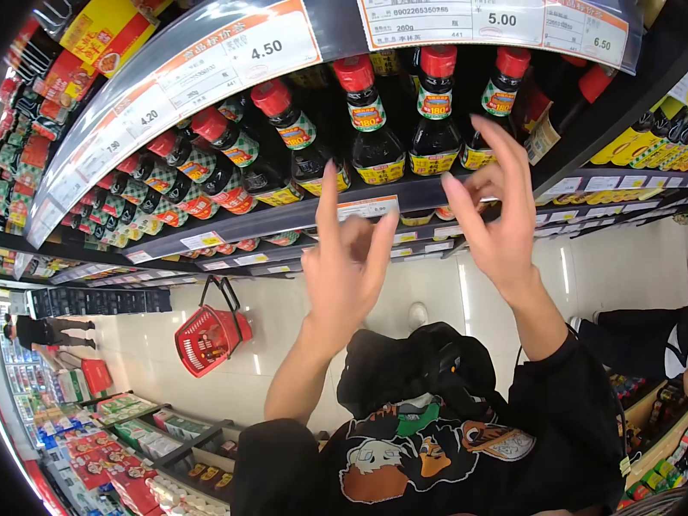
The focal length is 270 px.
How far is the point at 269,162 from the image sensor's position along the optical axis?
0.967 ft

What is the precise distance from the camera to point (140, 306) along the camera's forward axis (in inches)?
53.68

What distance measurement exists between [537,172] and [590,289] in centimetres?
169.1

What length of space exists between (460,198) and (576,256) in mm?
2666

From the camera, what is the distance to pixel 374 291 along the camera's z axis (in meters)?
0.254

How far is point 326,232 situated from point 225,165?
19.9cm

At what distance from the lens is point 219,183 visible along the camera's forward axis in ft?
1.055

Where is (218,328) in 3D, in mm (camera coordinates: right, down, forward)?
(-781, 438, 1462)

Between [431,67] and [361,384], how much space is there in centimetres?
55.1

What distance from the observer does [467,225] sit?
0.216 metres

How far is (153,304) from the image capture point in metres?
1.467

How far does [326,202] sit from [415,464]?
29.7cm

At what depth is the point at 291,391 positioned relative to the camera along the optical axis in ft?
1.049

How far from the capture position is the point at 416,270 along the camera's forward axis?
1.292 m

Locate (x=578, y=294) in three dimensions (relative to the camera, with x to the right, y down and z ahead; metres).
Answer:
(1.457, 0.246, 1.153)

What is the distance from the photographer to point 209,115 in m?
0.193

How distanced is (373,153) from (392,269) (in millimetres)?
1092

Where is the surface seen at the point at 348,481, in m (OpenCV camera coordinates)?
(0.000, 0.250, 0.216)
